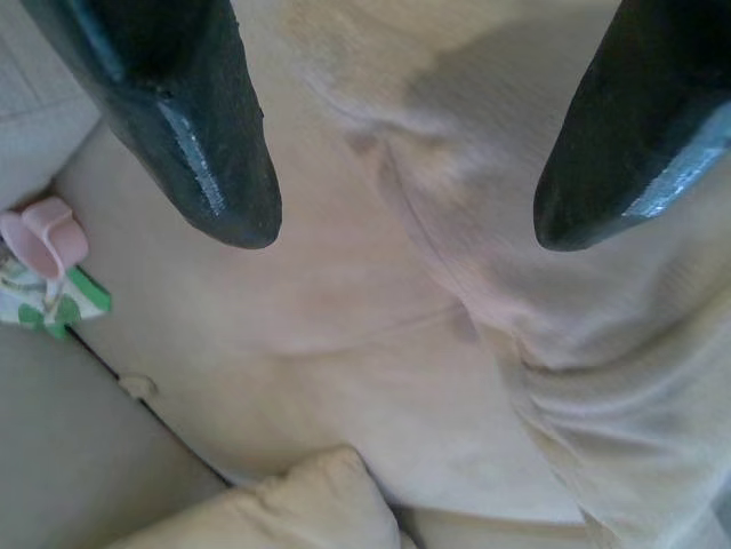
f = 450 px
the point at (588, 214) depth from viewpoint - 3.5 inches
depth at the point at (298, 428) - 20.0 inches
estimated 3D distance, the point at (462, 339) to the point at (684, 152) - 11.0 inches
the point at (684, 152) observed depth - 2.5 inches
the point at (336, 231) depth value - 12.6 inches
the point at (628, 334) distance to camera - 5.3 inches
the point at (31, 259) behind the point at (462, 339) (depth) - 4.5 inches
